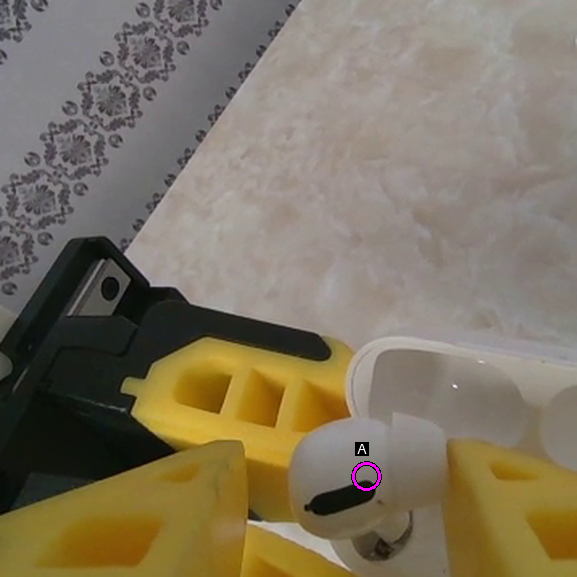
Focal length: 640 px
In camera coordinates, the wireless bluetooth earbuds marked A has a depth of 3 in.
